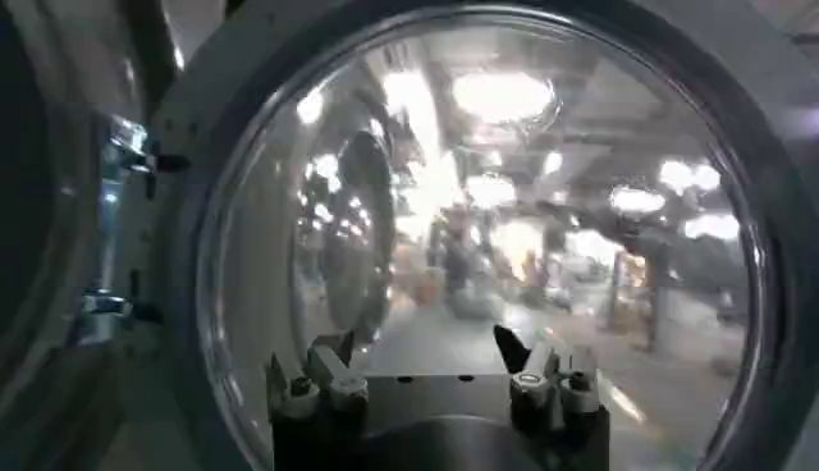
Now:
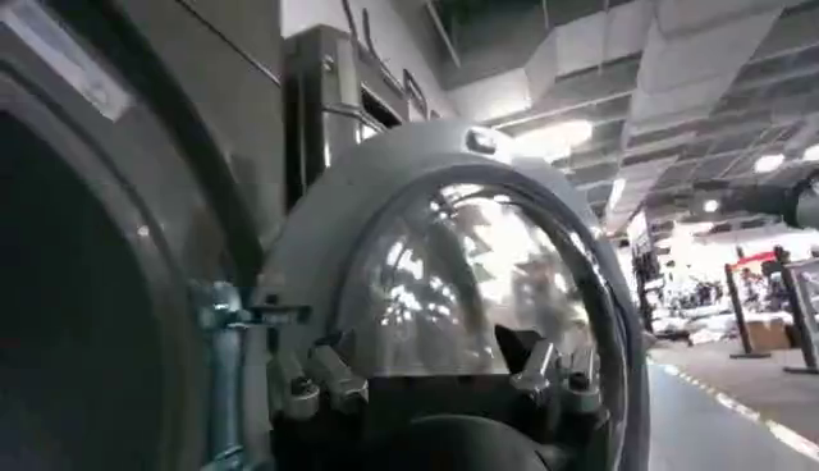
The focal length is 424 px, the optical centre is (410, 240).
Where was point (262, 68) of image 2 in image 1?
out of view
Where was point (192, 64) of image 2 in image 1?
out of view
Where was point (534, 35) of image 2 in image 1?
out of view
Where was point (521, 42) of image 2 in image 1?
out of view
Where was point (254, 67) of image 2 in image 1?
out of view
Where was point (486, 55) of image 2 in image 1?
out of view
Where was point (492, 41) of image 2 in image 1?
out of view
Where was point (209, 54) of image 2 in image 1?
out of view
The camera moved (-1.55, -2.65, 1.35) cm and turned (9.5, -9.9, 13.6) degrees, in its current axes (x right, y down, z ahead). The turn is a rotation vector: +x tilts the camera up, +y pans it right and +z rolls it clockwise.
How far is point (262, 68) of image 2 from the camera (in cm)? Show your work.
In image 1: out of view, so can't triangulate
Depth ≈ 41.3 cm
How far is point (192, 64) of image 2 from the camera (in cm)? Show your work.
In image 1: out of view, so can't triangulate
Depth ≈ 33.0 cm
